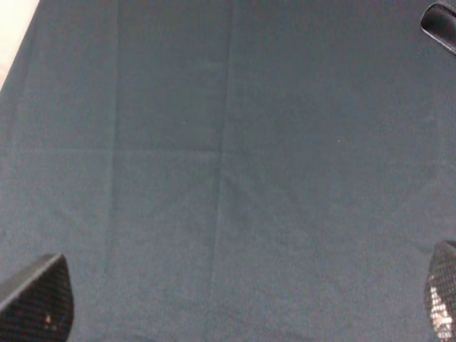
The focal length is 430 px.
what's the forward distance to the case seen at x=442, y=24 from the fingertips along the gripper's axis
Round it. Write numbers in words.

Thirty-eight centimetres.

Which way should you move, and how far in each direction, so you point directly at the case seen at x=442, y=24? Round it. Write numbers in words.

Twenty-two centimetres right, then four centimetres up.

